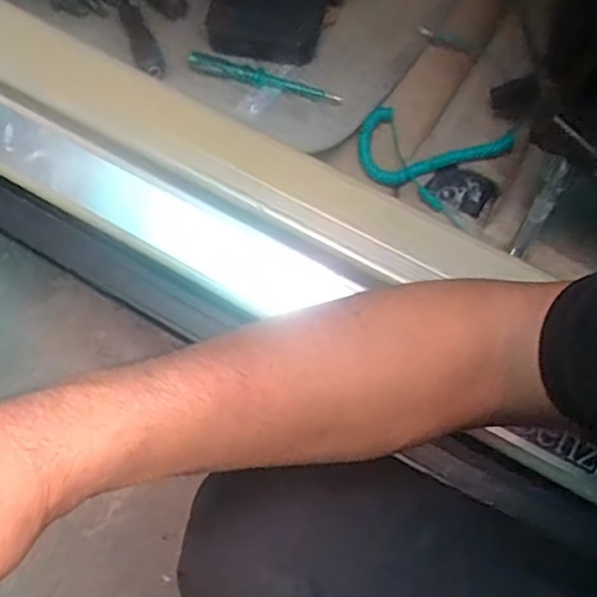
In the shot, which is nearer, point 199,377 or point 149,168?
point 199,377

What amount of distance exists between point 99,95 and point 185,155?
3.35 inches

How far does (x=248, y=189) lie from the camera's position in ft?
1.445

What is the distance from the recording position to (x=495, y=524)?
0.431 metres

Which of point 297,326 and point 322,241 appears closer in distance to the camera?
point 297,326

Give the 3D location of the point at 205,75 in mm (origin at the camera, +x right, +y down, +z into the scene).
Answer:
(-85, -205, 604)

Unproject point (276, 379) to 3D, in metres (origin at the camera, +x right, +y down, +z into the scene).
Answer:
(-0.010, 0.035, 0.285)

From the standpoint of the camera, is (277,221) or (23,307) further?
(23,307)

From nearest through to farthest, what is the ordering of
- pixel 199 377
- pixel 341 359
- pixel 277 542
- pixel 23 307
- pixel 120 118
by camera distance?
1. pixel 199 377
2. pixel 341 359
3. pixel 277 542
4. pixel 120 118
5. pixel 23 307

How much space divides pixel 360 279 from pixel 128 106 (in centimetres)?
20.7

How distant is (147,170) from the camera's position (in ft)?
1.512

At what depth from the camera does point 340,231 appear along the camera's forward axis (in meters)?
0.430

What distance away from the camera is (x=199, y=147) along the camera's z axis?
1.466 ft

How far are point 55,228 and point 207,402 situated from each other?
31.1 centimetres

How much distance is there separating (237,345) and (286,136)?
0.344 meters

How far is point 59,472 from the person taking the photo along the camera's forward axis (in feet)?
0.757

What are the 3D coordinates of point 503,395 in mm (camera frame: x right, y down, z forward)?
(104, 49, 331)

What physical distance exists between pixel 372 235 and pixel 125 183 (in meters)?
0.186

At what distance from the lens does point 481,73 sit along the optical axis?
665 mm

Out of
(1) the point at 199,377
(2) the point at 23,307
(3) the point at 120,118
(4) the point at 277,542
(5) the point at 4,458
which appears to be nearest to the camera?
(5) the point at 4,458

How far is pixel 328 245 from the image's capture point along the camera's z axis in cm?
43.1

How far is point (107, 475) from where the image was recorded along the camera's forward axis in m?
0.246

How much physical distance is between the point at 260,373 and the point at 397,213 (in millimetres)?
199
